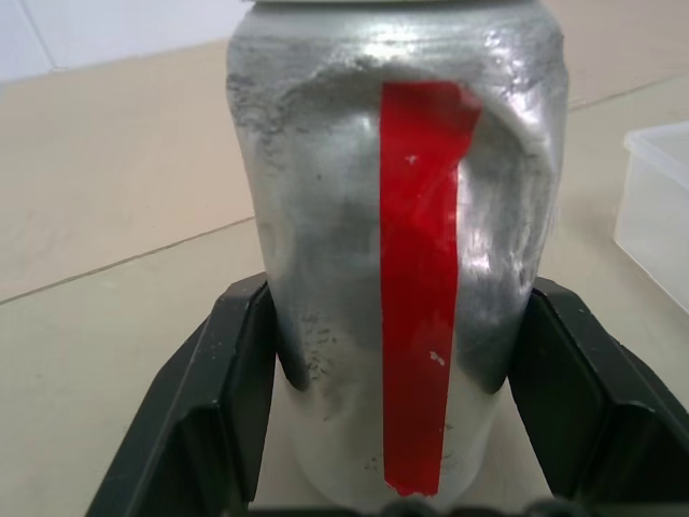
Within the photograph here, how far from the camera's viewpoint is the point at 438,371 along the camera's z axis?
7.0 centimetres

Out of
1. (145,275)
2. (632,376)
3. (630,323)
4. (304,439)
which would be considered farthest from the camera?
(145,275)

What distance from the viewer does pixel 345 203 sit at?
0.197 feet

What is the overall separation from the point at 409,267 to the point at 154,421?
42mm

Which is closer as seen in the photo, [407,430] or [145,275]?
[407,430]

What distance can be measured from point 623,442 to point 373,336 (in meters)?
0.040

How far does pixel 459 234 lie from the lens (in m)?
0.061

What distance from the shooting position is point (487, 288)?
6.5 cm

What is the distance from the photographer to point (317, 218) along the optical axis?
0.203 ft

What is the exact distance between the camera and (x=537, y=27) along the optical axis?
0.198 ft

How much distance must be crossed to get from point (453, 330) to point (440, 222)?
18 mm

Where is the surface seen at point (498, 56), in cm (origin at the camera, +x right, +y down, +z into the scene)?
(2.1, -2.8, 5.7)

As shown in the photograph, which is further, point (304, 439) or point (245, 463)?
point (304, 439)

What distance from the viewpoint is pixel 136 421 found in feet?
0.197

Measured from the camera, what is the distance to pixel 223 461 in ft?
0.209

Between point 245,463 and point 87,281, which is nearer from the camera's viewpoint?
point 245,463

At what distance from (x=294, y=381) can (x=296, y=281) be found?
25mm

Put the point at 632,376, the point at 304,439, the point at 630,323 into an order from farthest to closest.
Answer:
the point at 630,323
the point at 304,439
the point at 632,376

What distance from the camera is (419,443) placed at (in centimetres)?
7.9

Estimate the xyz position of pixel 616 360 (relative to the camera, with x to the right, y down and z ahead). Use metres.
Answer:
(0.041, 0.015, 0.064)

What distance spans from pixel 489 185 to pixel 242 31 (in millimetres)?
43

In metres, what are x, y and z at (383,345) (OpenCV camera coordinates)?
(0.006, 0.014, 0.068)
